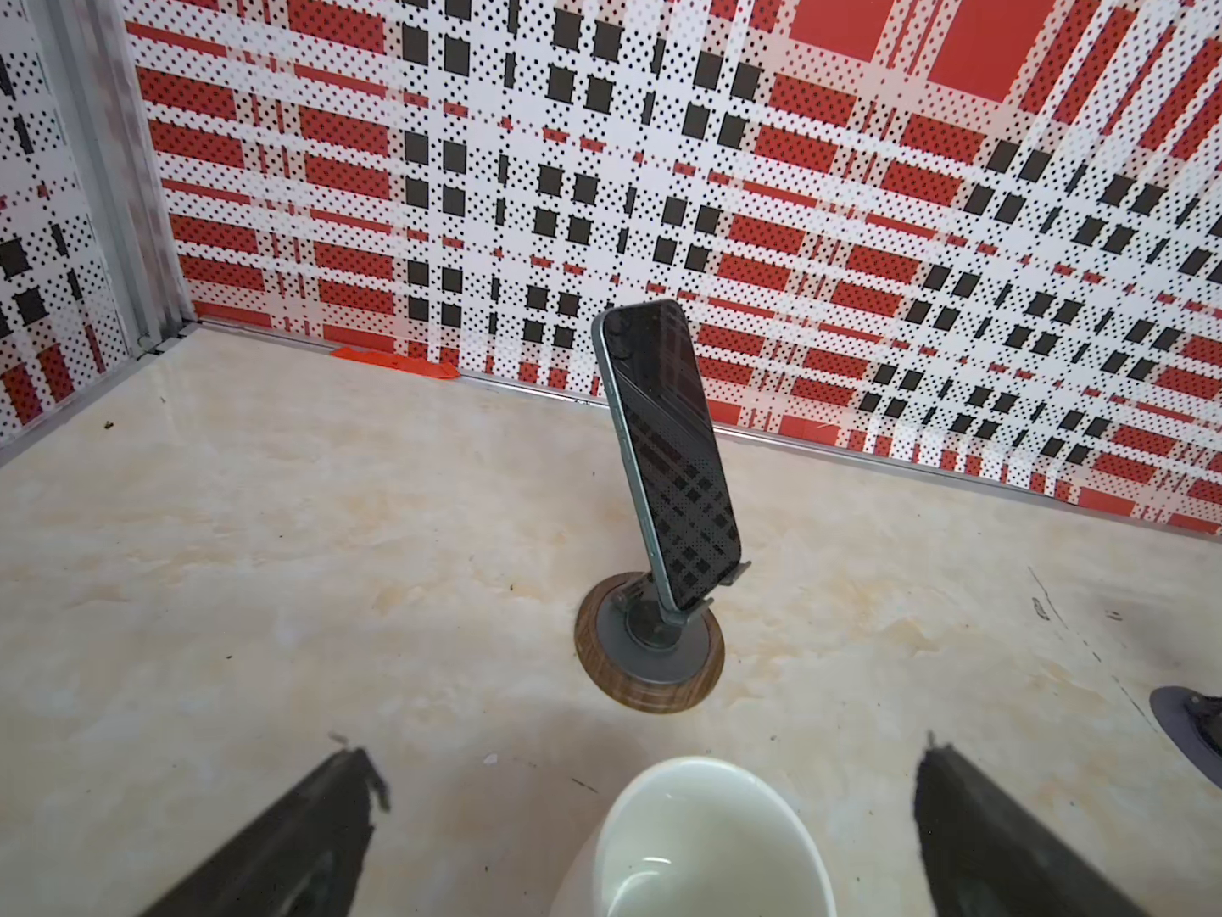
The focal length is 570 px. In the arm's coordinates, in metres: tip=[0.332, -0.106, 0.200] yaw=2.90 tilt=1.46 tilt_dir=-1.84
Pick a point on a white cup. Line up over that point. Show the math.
White cup: pixel (699, 871)
Spot straight below the gripper: below the image
Gap right in the image ≈ 0.063 m
Gap up in the image ≈ 0.056 m
Image right, in the arm's axes = (cos(yaw), sin(yaw)) = (cos(2.90), sin(2.90)) = (-0.971, 0.239)
Image up, in the arm's axes = (-sin(yaw), cos(yaw)) = (-0.239, -0.971)
Move = gap right · image right + gap up · image up = 0.063 · (-0.971, 0.239) + 0.056 · (-0.239, -0.971) = (-0.075, -0.039) m
Goal = tip + move = (0.332, -0.106) + (-0.075, -0.039) = (0.257, -0.145) m
Distance to move = √((-0.075)² + (-0.039)²) = 0.085 m
Lined up before moving (within 0.02 m)? 0.085 ≥ 0.02, so no
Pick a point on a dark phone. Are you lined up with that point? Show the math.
Dark phone: pixel (666, 448)
Spot straight below the gripper: below the image
Gap right in the image ≈ 0.029 m
Gap up in the image ≈ 0.193 m
Image right, in the arm's axes = (cos(yaw), sin(yaw)) = (cos(2.90), sin(2.90)) = (-0.971, 0.239)
Image up, in the arm's axes = (-sin(yaw), cos(yaw)) = (-0.239, -0.971)
Move = gap right · image right + gap up · image up = 0.029 · (-0.971, 0.239) + 0.193 · (-0.239, -0.971) = (-0.074, -0.180) m
Goal = tip + move = (0.332, -0.106) + (-0.074, -0.180) = (0.258, -0.286) m
Distance to move = √((-0.074)² + (-0.180)²) = 0.195 m
Lined up (within 0.02 m)? 0.195 ≥ 0.02, so no
